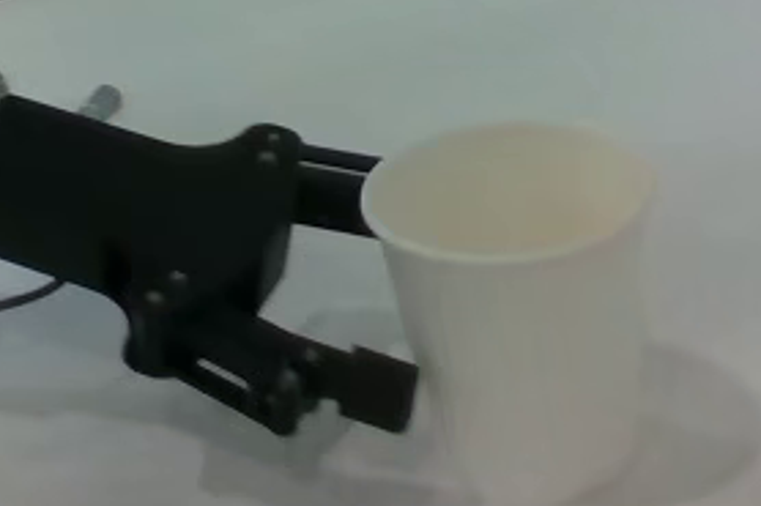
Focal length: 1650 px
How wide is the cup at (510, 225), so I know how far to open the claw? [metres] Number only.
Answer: 0.060
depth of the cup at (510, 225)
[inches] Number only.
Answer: 17.8
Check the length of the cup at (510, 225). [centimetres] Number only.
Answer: 10.1
